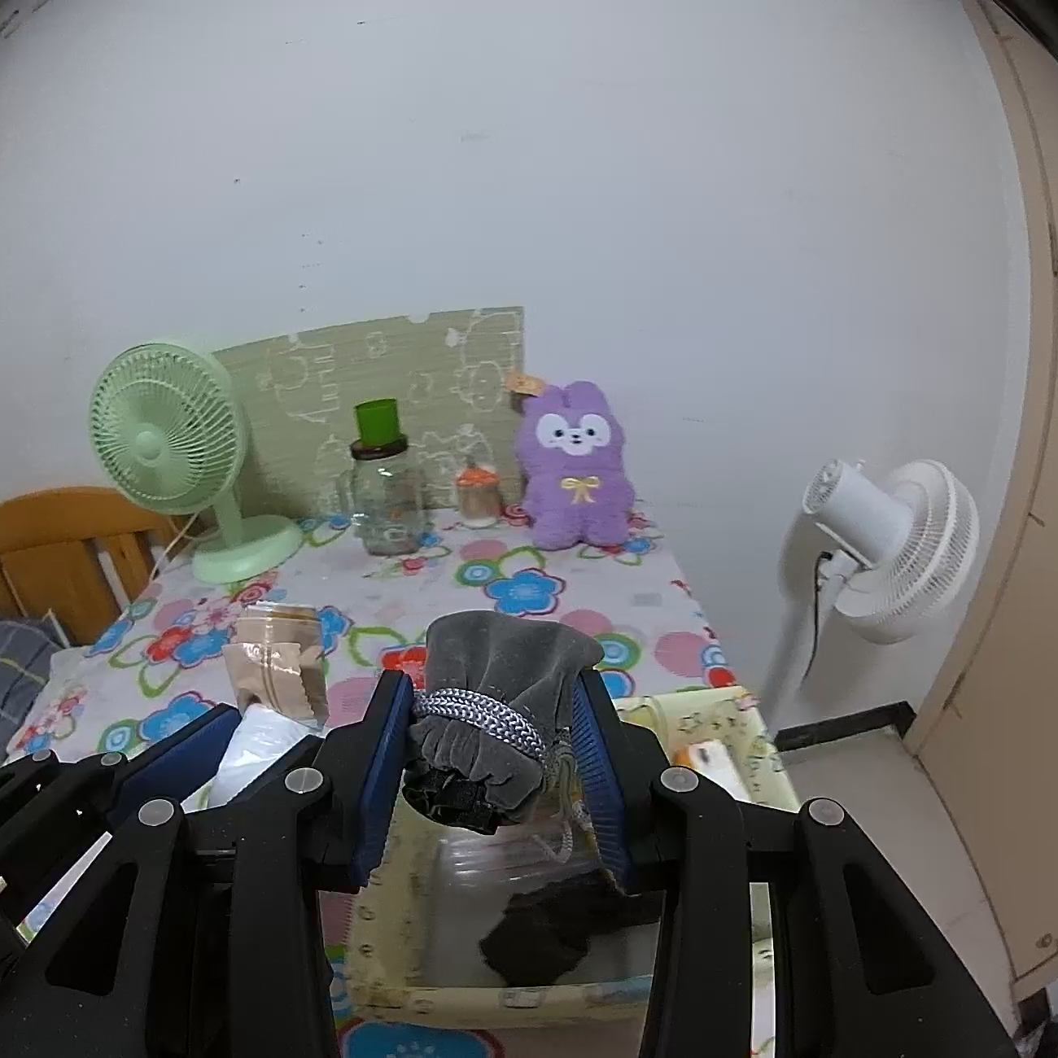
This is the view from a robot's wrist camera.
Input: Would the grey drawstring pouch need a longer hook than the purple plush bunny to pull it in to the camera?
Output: no
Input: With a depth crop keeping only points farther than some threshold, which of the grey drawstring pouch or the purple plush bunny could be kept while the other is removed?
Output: the purple plush bunny
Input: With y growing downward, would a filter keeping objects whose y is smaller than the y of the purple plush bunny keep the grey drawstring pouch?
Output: no
